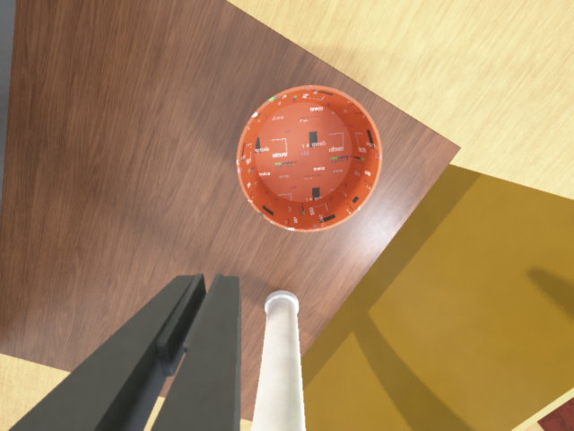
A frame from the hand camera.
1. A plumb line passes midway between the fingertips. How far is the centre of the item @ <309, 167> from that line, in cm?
7.3
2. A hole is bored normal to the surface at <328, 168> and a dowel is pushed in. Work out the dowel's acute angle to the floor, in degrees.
90
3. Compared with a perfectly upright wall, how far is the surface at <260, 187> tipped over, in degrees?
11
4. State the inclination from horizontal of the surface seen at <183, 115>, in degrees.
0
